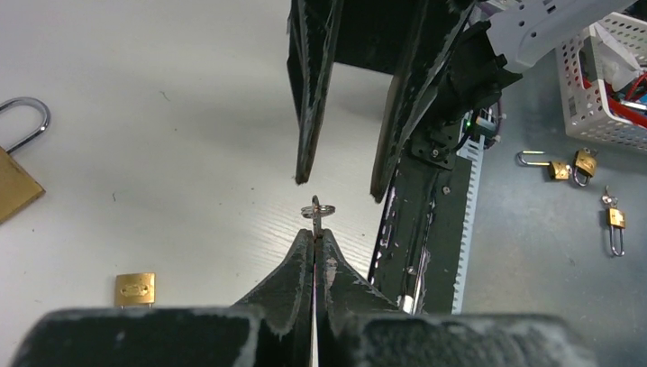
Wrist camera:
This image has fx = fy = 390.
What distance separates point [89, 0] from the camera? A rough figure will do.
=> Approx. 19 in
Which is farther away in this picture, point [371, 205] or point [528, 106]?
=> Point [528, 106]
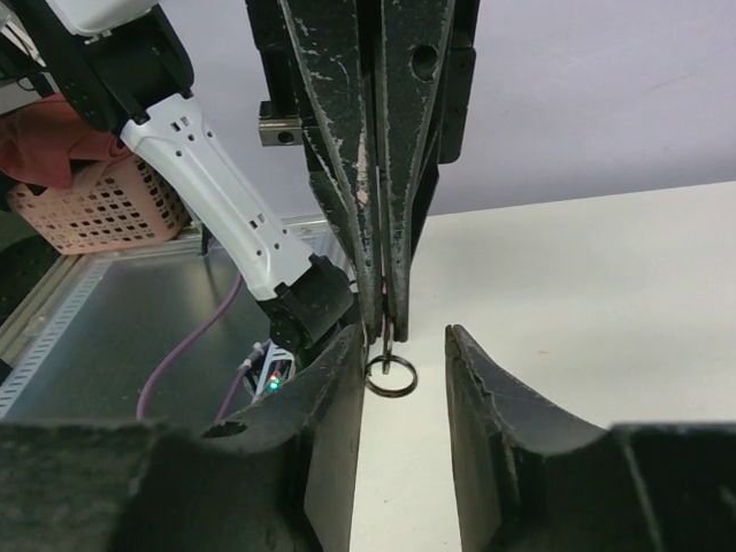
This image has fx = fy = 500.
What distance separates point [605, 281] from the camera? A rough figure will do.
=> Approx. 24 in
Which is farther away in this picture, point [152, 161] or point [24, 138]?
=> Point [24, 138]
